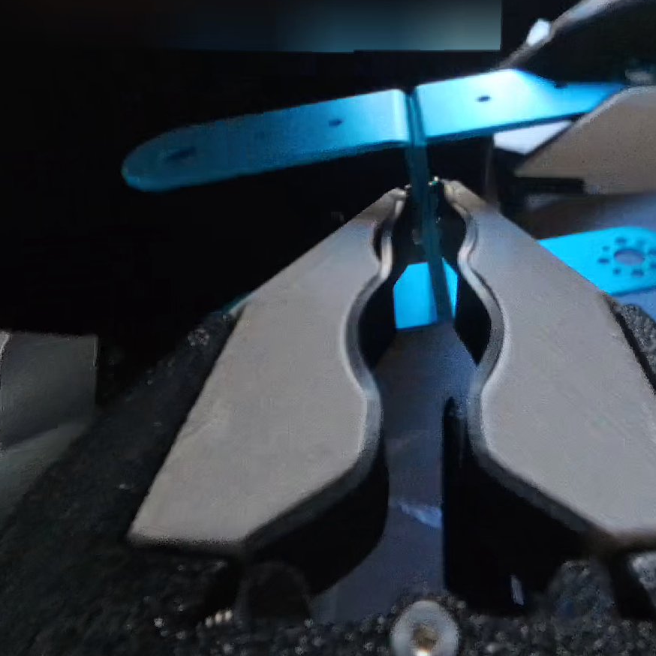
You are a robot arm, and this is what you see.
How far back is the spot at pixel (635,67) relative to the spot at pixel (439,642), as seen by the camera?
~7.0 cm
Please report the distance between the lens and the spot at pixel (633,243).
~15.5 cm
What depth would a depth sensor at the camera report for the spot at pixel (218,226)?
~38.3 cm
